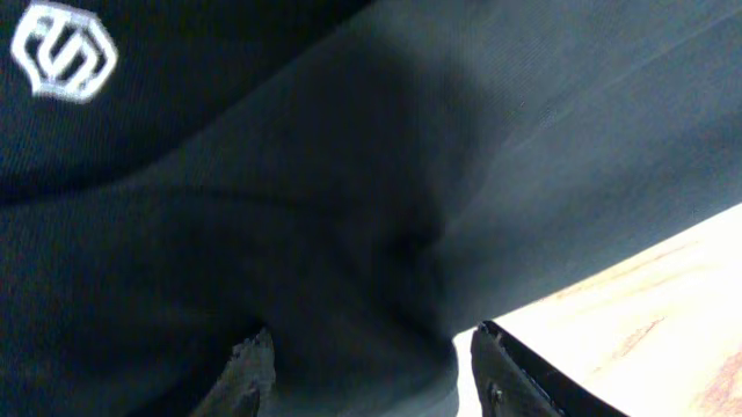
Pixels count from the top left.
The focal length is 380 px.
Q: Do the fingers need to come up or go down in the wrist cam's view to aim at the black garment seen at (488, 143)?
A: up
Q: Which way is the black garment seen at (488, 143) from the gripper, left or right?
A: right
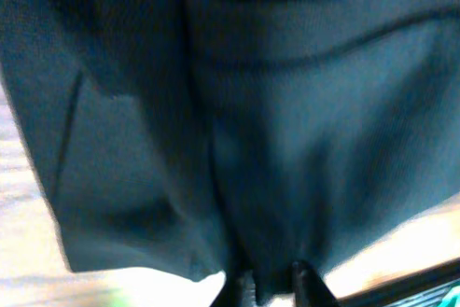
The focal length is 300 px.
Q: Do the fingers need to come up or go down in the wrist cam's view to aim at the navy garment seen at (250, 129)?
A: up
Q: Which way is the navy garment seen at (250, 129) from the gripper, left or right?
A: left
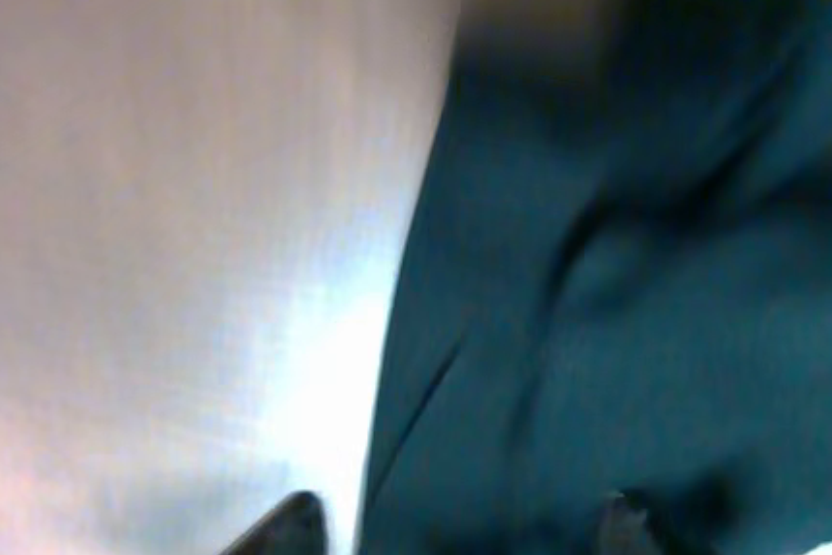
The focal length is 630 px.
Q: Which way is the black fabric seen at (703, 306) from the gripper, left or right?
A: right
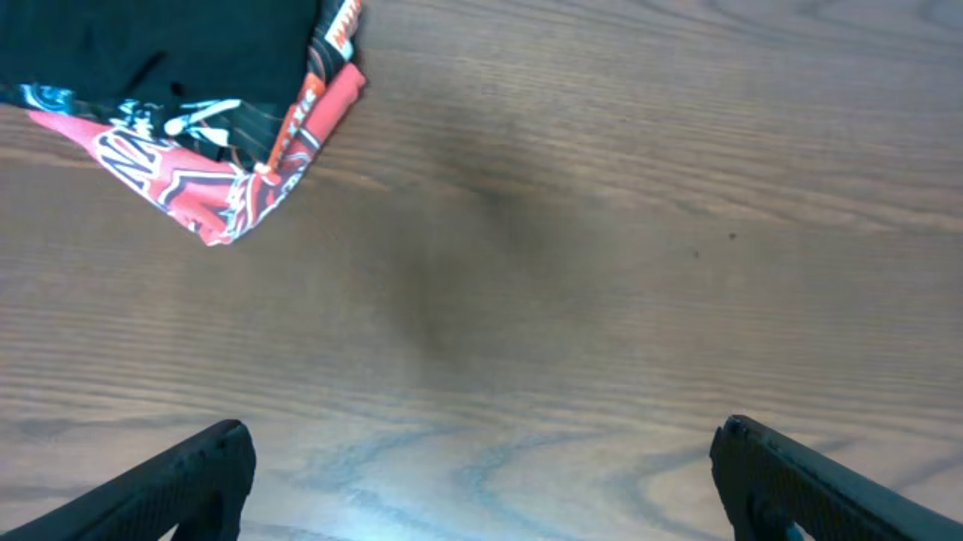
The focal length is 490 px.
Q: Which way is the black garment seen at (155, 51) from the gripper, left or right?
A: left
